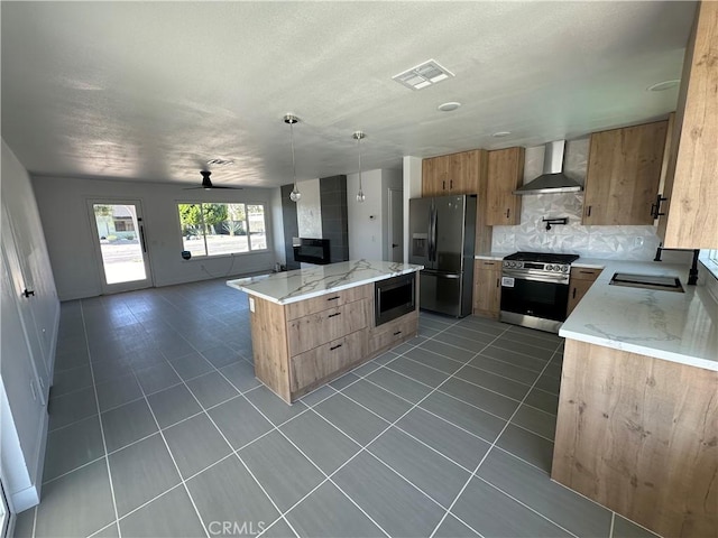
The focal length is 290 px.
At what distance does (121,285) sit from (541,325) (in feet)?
26.1

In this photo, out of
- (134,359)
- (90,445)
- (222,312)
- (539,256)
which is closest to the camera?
(90,445)

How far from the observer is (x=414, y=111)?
2.60m

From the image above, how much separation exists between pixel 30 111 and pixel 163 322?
2970mm

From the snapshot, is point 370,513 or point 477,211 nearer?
point 370,513

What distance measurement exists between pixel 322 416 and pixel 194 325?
2.94 metres

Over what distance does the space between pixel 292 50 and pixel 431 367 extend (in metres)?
2.77

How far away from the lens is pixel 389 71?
1.87m

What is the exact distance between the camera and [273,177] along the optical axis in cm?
632

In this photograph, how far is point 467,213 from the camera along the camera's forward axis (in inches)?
156

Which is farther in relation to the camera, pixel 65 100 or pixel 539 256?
pixel 539 256

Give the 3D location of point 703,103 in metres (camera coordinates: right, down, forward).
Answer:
(1.43, -0.68, 1.22)

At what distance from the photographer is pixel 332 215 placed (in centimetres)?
656

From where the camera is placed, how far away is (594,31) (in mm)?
1515

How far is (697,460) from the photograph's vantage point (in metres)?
1.27

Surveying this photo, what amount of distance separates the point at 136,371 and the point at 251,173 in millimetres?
3934

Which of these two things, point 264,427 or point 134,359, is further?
point 134,359

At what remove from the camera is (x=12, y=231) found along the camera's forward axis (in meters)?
2.71

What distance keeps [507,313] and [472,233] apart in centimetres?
118

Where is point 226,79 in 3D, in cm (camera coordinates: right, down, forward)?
(-86, -123, 191)

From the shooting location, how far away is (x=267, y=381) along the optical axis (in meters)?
2.66

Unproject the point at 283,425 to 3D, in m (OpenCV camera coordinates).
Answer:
(-0.55, 1.15, 2.16)

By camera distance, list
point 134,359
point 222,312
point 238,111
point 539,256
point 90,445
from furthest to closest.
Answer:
point 222,312, point 539,256, point 134,359, point 238,111, point 90,445
